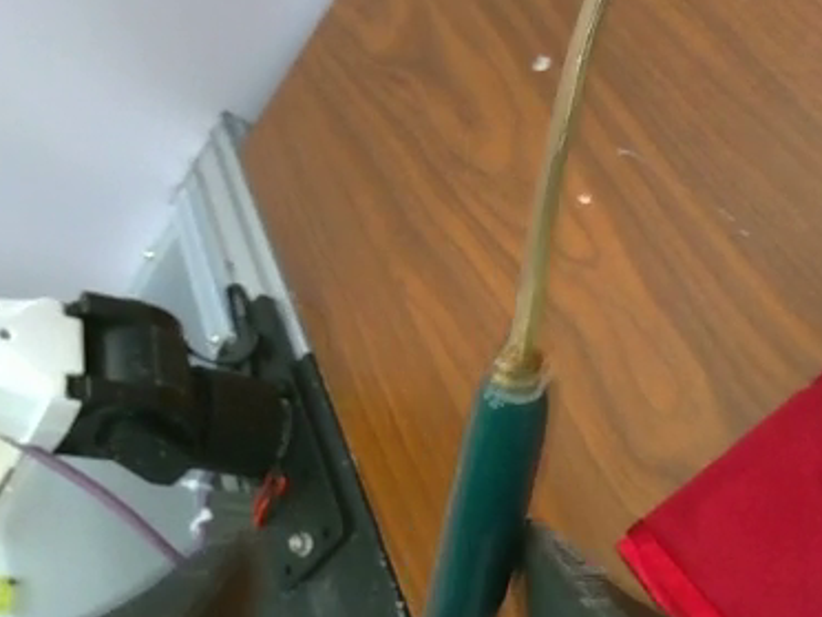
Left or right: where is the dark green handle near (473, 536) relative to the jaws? right
